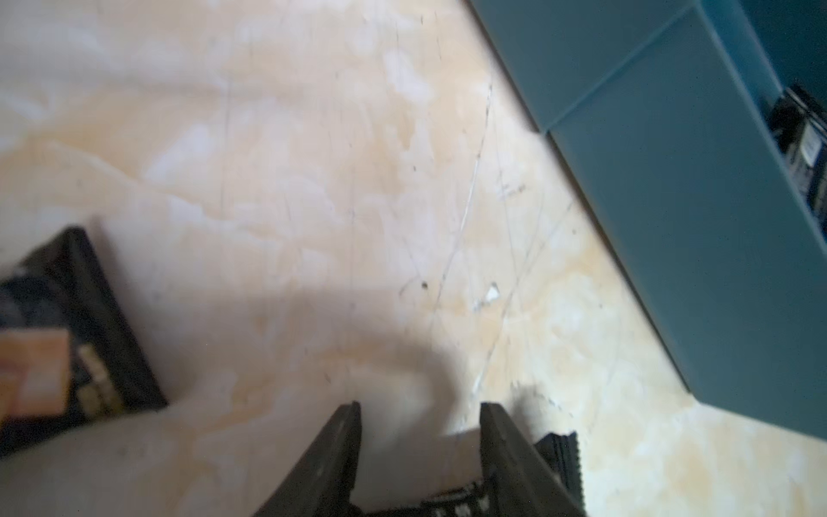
In the camera picture, the jaws need to travel toward the black cookie at (x=558, y=452) by going down.
To line the gripper up with the black cookie at (x=558, y=452), it needs to move 48 mm right.
